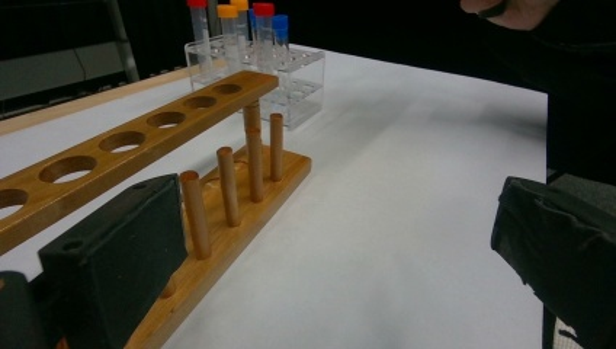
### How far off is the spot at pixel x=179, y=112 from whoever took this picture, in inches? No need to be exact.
8

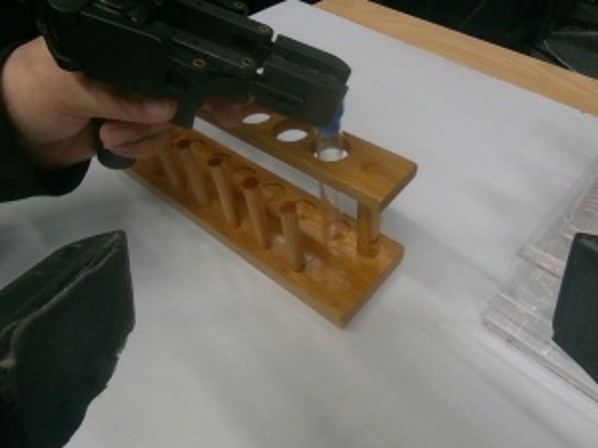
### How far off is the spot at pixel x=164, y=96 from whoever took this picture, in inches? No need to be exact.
7

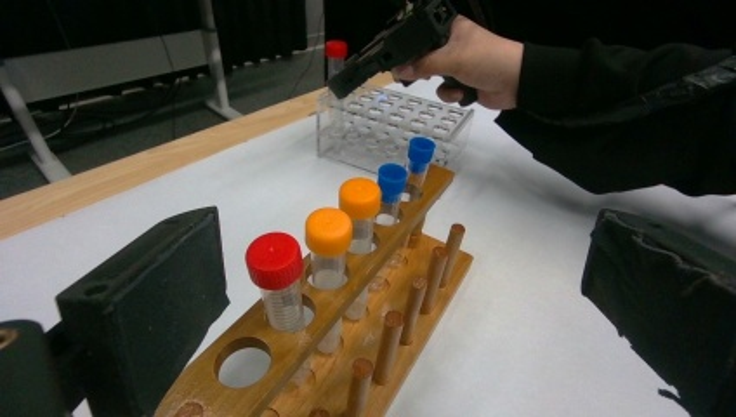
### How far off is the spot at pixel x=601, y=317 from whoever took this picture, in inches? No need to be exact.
11

